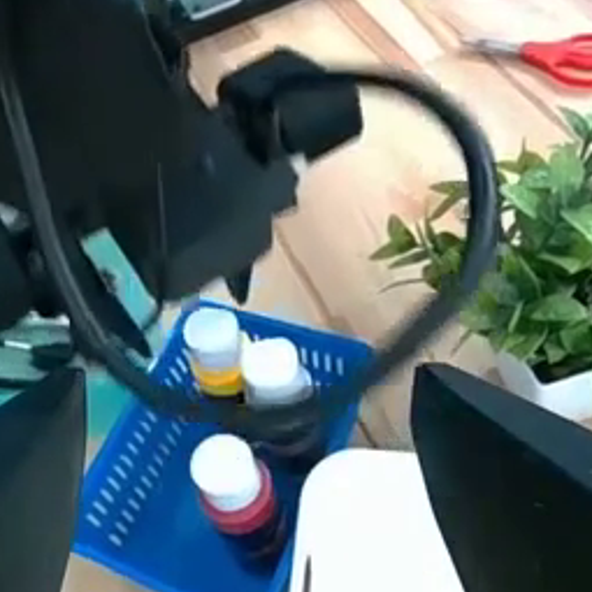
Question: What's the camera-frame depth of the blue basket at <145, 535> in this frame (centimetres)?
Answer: 41.4 centimetres

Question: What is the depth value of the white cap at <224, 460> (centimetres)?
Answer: 32.3 centimetres

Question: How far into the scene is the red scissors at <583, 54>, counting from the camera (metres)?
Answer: 0.557 metres

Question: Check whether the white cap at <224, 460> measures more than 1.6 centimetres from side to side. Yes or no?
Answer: yes

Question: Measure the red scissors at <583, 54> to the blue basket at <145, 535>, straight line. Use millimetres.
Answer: 462 millimetres

